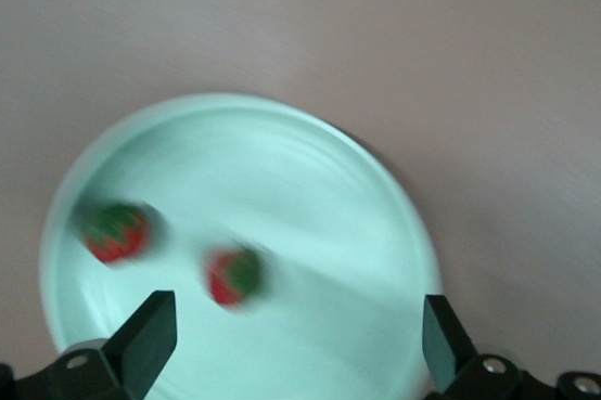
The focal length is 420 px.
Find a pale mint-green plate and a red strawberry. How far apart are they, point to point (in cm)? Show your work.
Pale mint-green plate: at (232, 167), depth ~ 22.0 cm
Red strawberry: at (117, 232), depth ~ 21.1 cm
Gap in the image plane ~ 6.5 cm
Depth gap = 22.0 - 21.1 = 0.9 cm
Total distance = sqrt(gap in the image plane**2 + depth gap**2) = sqrt(6.5**2 + 0.9**2) = 6.6 cm
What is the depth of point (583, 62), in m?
0.208
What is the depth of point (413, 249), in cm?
20.2
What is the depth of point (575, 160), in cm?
21.3
